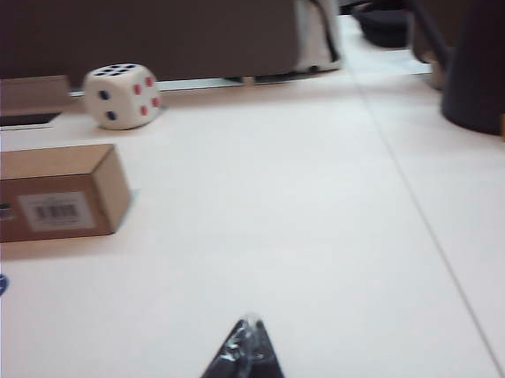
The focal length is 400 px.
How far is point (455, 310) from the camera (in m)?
0.280
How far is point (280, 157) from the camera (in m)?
0.498
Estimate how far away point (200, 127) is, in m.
0.602
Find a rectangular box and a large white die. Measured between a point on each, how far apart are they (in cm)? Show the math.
Rectangular box: at (59, 192), depth ≈ 36.0 cm
Large white die: at (122, 100), depth ≈ 58.5 cm
Offset across the image ≈ 12.5 cm
Depth offset = 58.5 - 36.0 = 22.5 cm
Straight-line distance = √(offset across the image² + depth offset²) = √(12.5² + 22.5²) = 25.7 cm
